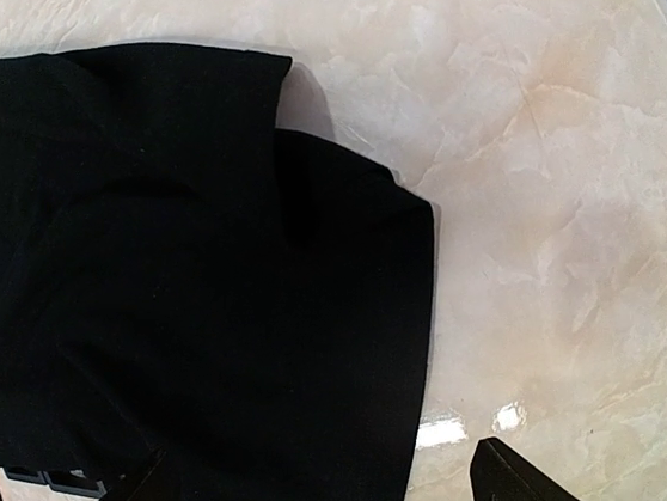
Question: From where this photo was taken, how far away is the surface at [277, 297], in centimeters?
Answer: 16.0 cm

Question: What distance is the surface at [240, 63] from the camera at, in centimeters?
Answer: 14.8 cm

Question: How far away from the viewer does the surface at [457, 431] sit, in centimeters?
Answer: 14.9 cm

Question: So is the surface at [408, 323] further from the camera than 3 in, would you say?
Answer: yes

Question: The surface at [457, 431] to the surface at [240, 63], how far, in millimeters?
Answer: 171 mm

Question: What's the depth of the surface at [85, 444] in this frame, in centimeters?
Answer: 18.1 cm

